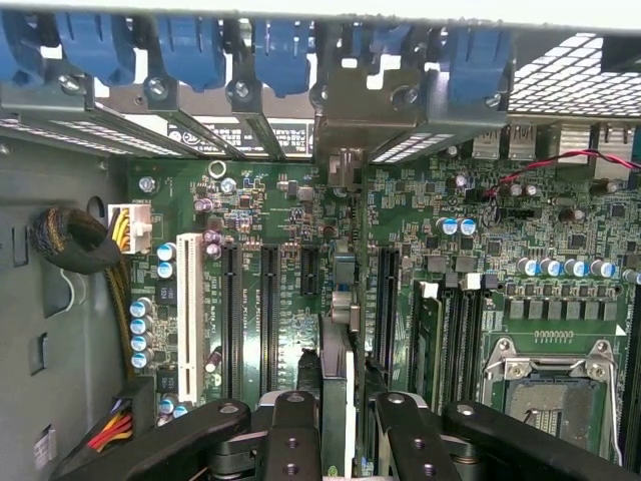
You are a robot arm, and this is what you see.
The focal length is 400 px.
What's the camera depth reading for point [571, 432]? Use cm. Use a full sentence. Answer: Along the camera's viewing axis, point [571, 432] is 22.0 centimetres out.
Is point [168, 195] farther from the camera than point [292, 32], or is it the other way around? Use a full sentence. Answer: Comparing point [168, 195] with point [292, 32], the object at greater depth is point [168, 195].
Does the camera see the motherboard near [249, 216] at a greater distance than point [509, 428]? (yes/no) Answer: yes
